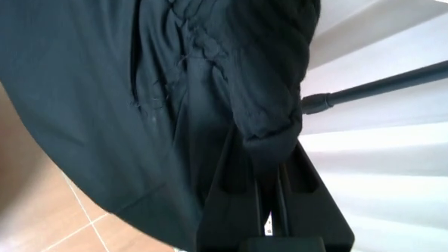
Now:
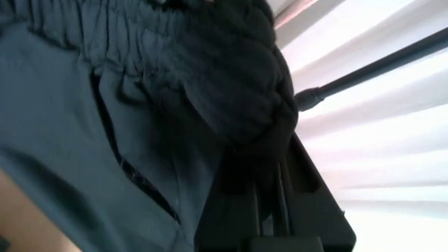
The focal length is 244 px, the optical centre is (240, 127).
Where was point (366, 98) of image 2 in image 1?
[375, 150]
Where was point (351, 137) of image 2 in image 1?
[349, 185]
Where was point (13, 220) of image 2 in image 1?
[8, 143]
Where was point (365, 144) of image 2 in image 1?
[361, 197]
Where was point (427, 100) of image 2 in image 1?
[434, 170]
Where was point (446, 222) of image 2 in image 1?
out of view
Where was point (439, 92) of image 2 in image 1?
out of view
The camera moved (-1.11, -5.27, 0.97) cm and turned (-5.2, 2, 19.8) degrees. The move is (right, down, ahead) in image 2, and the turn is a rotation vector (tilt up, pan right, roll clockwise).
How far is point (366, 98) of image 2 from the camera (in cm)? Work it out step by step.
In image 1: (375, 150)
Lens distortion: small
Without the rotation = (375, 150) rotated by (5.2, -2, -19.8) degrees = (361, 83)
Shift in y = 83 - 98 = -15 px
Pixels from centre = 83 - 127 = -44 px
Depth = (focal length * move down - pixels from centre * move ahead) / shift = (244 * (-5.27) - (-44) * 0.97) / (-15) = (-1285.88 - (-42.68)) / (-15) = -1243.2 / (-15) = 82.9 cm
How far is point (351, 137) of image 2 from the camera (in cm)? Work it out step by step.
In image 1: (349, 185)
Lens distortion: small
Without the rotation = (349, 185) rotated by (5.2, -2, -19.8) degrees = (347, 124)
Shift in y = 124 - 137 = -13 px
Pixels from centre = 124 - 127 = -3 px
Depth = (focal length * move down - pixels from centre * move ahead) / shift = (244 * (-5.27) - (-3) * 0.97) / (-13) = (-1285.88 - (-2.91)) / (-13) = -1282.97 / (-13) = 98.7 cm
